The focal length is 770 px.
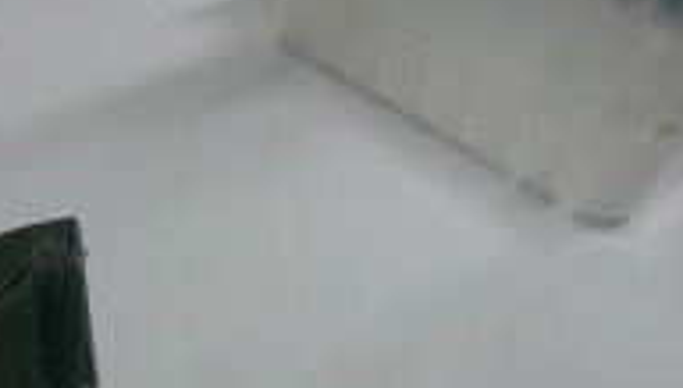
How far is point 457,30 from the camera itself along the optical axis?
34.6 cm

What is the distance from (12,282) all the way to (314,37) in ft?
1.118

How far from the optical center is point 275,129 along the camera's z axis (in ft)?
1.189

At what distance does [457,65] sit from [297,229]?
0.351ft

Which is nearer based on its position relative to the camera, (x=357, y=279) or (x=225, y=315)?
(x=225, y=315)

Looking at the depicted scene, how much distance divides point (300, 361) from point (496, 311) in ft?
0.261

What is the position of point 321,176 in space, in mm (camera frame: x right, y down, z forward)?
(-8, -8, 339)

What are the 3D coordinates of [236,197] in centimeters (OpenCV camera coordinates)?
(-4.2, 0.2, 31.9)

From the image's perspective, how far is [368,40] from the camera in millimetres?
377

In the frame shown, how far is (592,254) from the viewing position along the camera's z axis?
1.064 ft

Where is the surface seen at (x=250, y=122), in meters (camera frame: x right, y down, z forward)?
(-0.042, -0.033, 0.365)

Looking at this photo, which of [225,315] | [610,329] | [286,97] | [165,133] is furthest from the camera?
[286,97]

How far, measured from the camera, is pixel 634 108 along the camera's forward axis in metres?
0.334

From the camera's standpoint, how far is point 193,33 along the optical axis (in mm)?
425

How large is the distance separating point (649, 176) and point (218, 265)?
18.1cm

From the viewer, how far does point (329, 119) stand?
0.377m

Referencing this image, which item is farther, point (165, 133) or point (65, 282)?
point (165, 133)

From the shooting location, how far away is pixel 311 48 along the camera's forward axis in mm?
408

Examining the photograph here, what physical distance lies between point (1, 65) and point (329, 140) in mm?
156

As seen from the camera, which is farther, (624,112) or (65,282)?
(624,112)

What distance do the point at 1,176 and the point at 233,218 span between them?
9.0cm

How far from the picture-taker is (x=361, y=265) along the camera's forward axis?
0.297 metres

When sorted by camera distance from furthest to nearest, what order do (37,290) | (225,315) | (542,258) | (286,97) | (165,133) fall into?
1. (286,97)
2. (165,133)
3. (542,258)
4. (225,315)
5. (37,290)
